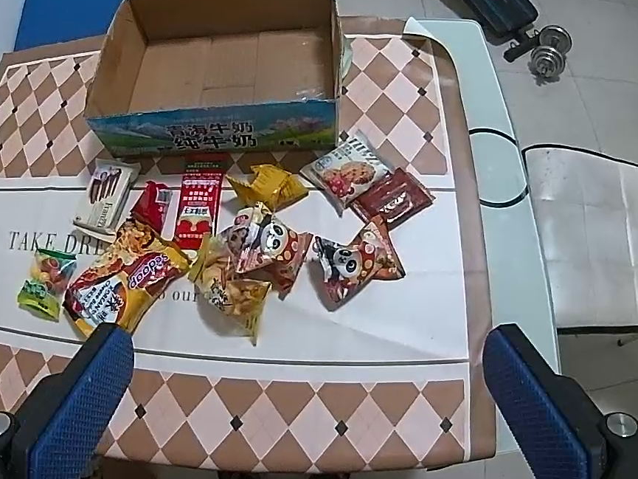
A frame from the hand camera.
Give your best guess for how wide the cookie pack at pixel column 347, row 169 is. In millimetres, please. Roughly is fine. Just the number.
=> 93
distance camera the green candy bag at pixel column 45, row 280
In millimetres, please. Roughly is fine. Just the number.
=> 530
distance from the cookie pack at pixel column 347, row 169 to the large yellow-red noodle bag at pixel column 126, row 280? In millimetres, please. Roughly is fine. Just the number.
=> 317
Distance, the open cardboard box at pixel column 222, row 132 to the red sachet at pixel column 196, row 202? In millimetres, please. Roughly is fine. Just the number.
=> 99
